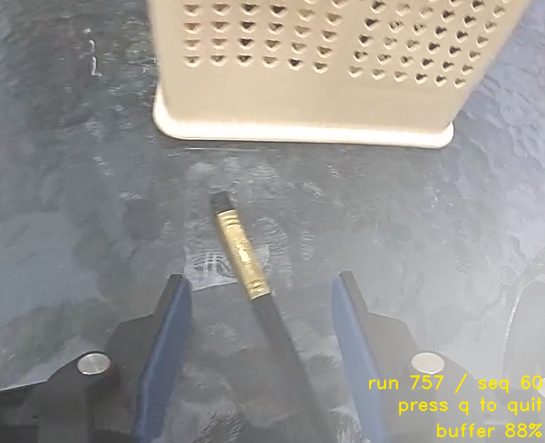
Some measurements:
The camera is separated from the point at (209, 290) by 5.4 inches.
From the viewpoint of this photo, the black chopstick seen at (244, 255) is 5.5 inches away.
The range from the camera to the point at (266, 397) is 4.8 inches.
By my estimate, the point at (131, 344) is 3.5 inches from the camera.
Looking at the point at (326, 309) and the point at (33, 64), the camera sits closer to the point at (326, 309).
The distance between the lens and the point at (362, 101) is 6.2 inches.
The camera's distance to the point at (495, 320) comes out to 5.6 inches.
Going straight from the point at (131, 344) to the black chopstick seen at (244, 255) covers 2.3 inches.
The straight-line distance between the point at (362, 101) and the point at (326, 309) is 3.1 inches.
